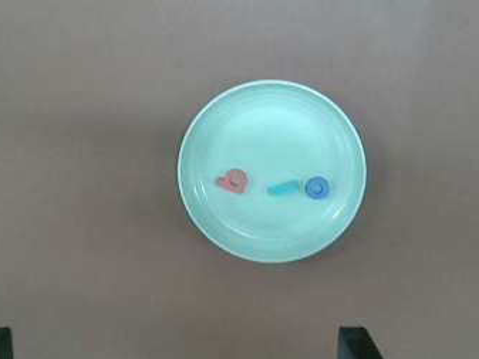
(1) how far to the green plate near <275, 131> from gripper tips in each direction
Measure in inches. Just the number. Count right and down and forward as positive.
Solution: 3.1, -0.9, 17.1
